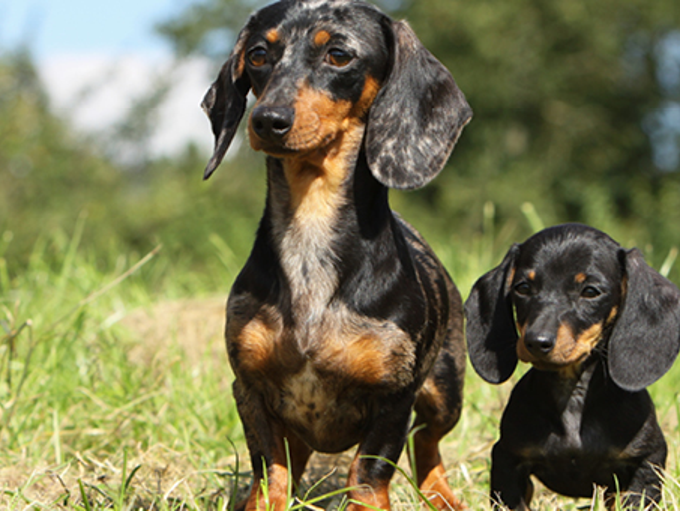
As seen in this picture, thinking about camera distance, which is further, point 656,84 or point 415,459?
point 656,84

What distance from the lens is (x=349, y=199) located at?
9.32 feet

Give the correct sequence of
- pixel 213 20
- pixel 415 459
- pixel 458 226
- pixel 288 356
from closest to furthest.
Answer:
pixel 288 356
pixel 415 459
pixel 458 226
pixel 213 20

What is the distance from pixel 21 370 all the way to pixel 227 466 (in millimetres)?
1198

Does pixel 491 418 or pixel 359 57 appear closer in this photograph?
pixel 359 57

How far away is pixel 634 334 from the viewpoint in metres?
2.81

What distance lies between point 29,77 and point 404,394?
2168 centimetres

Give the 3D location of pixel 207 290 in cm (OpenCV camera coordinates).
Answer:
(-96, 26, 699)

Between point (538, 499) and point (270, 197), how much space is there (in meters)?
1.47

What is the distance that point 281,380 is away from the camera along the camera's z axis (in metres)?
2.75

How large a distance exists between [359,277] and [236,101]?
0.72 metres

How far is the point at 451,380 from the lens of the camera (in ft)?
11.0

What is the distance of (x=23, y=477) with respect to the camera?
3.49 m

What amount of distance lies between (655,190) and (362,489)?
19.5 m

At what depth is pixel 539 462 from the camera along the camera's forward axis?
288cm

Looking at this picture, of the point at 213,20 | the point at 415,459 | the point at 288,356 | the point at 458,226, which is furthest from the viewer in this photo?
the point at 213,20

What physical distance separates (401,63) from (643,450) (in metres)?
1.34

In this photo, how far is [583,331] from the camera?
267cm

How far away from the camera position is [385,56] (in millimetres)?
2877

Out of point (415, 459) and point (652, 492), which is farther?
point (415, 459)

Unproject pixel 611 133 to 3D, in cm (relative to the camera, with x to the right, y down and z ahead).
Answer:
(599, -270, 2096)

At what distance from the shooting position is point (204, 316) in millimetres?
5743

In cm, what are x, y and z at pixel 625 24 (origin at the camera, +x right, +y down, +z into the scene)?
(627, -507, 2089)
